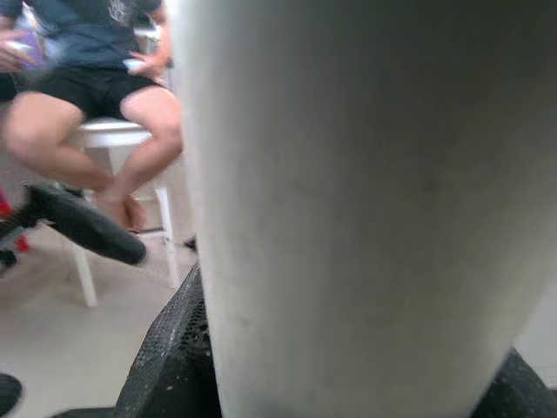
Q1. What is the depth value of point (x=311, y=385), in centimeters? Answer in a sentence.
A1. In this image, the depth of point (x=311, y=385) is roughly 5.9 centimeters.

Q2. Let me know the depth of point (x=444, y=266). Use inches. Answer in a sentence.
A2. The distance between the lens and point (x=444, y=266) is 1.9 inches.

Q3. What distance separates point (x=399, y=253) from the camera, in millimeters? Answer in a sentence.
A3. The range from the camera to point (x=399, y=253) is 48 millimeters.

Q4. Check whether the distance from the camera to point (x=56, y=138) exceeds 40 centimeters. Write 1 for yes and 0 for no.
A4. 1

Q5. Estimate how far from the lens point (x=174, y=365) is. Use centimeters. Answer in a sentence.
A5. Point (x=174, y=365) has a depth from the camera of 6.1 centimeters.

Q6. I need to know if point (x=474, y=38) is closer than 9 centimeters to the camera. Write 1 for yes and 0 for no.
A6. 1

